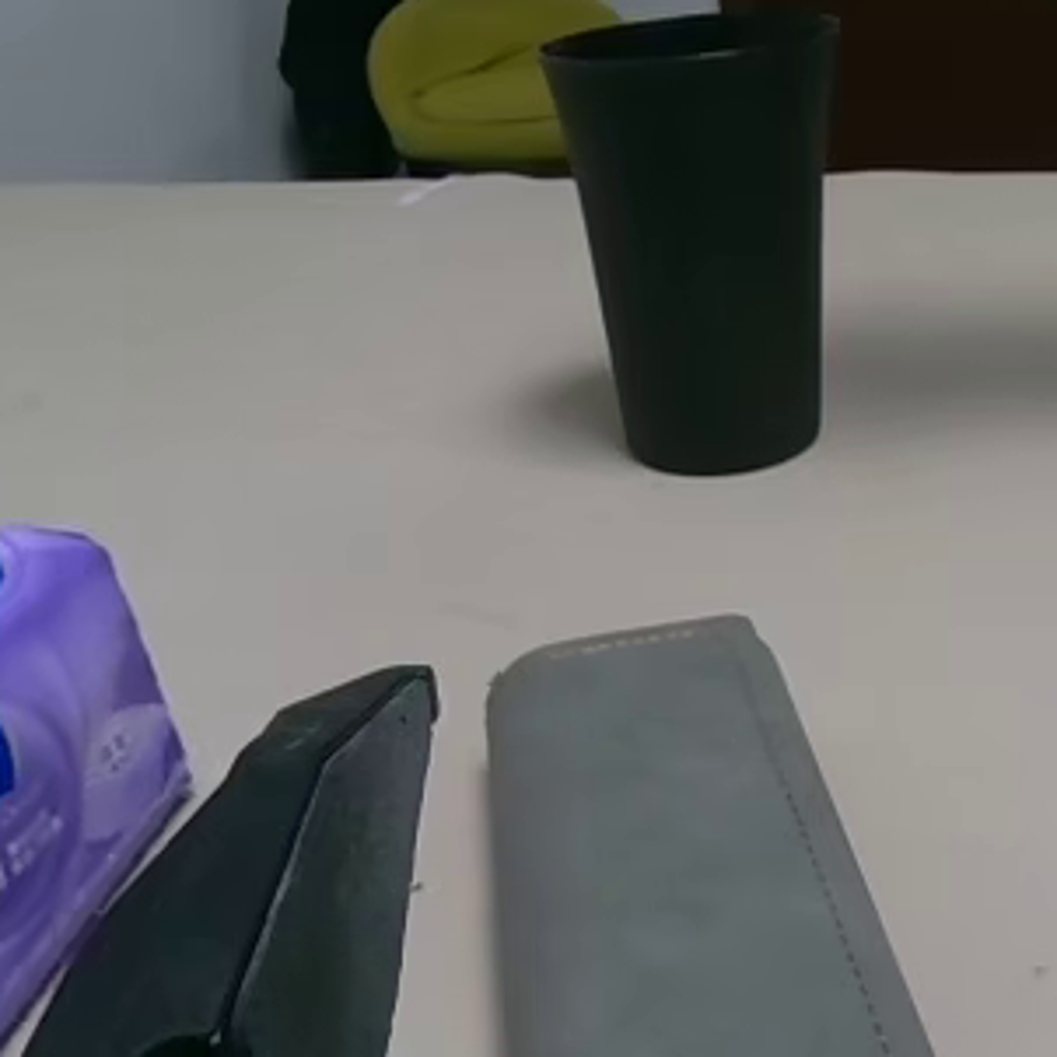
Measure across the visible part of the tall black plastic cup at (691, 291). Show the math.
Real size ~ 13.5 cm
Opposite edges: (691, 19), (691, 474)
Size in pixels = 474 - 19 = 455 px
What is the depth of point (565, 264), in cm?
62.3
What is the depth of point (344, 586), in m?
0.366
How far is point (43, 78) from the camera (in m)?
1.638
